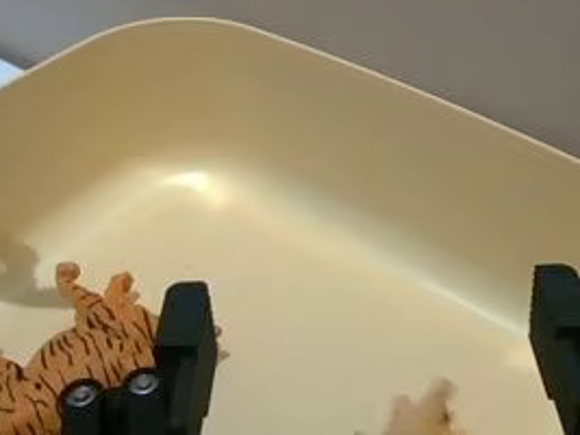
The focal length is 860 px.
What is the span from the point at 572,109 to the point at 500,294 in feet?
0.270

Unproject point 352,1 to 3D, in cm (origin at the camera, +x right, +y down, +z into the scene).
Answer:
(2.4, -8.1, 31.5)

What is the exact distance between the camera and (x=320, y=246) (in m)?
0.364

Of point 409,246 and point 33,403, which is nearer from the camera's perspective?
point 33,403

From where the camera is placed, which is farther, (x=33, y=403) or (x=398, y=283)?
(x=398, y=283)

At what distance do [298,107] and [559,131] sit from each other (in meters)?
0.108

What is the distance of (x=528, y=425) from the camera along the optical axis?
0.303 meters

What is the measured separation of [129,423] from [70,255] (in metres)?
0.225

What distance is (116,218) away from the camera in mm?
379

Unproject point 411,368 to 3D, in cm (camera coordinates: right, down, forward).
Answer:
(4.5, 5.5, 32.2)

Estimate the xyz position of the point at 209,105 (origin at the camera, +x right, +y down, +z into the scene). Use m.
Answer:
(-0.035, -0.049, 0.376)

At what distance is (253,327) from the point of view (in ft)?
1.107

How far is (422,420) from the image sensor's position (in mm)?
307

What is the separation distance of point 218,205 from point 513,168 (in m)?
0.138

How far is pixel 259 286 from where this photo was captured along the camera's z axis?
35.2 cm

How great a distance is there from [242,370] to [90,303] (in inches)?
2.40

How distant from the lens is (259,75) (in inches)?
13.96

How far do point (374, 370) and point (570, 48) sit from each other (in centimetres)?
13.6

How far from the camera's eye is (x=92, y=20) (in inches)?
16.43

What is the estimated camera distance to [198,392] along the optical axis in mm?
159

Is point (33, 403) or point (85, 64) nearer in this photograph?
point (33, 403)
